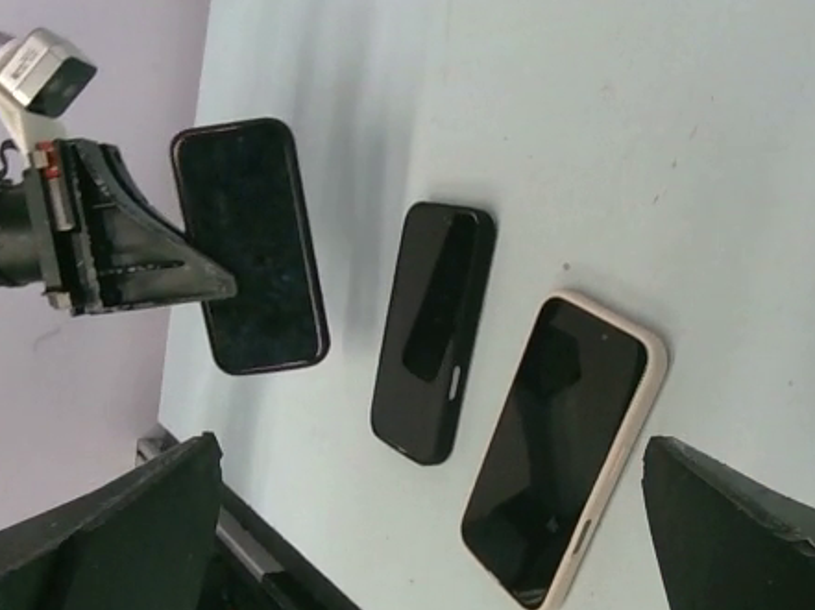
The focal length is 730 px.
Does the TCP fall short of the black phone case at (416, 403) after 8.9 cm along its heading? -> yes
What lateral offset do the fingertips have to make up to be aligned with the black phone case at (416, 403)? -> left 1.2 cm
